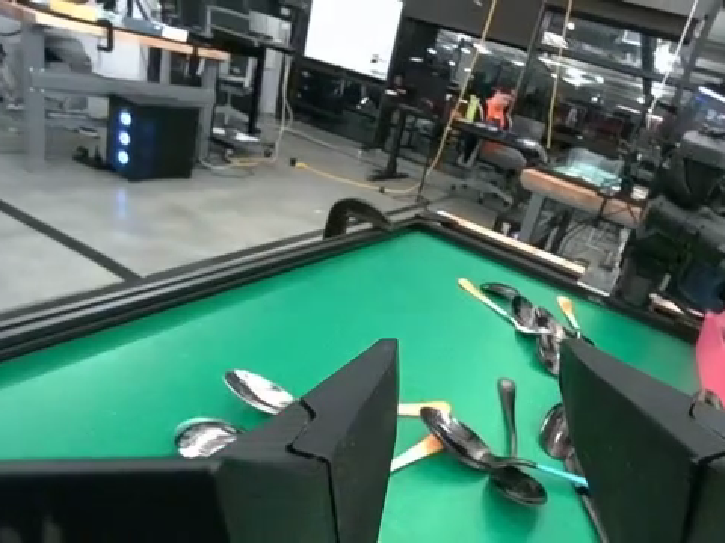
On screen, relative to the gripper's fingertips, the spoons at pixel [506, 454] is lower.
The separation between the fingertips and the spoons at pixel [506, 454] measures 27.8 centimetres.
